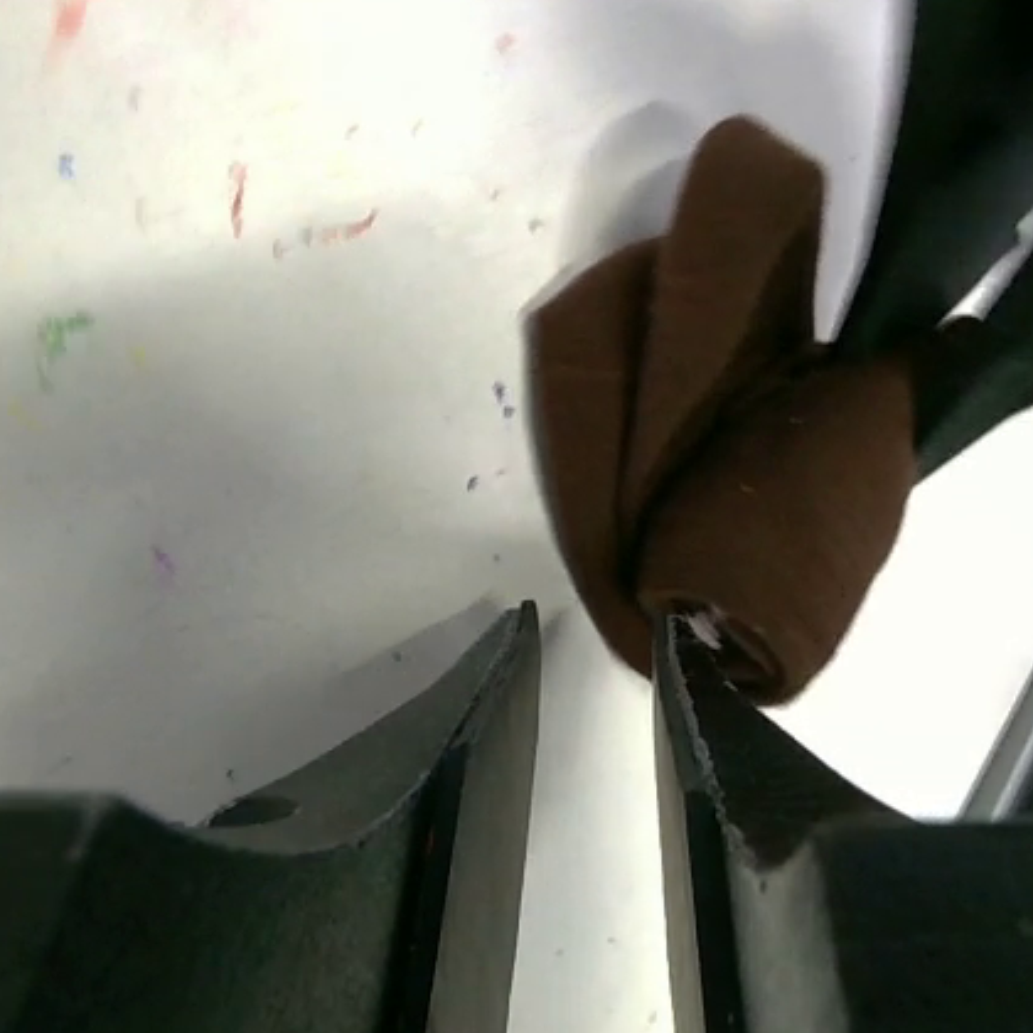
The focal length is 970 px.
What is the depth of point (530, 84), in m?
0.173
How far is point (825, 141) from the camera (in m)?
0.250
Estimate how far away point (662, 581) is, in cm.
16.3
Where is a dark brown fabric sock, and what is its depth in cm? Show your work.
Position in the image: (726, 470)
Edge pixels: (580, 277), (880, 568)
Size in pixels = √((880 − 580)² + (568 − 277)²) = 418 px
Real size ≈ 7.5 cm
Distance from the camera = focal length × real size / size in pixels = 970 × 7.5 / 418 = 17.4 cm
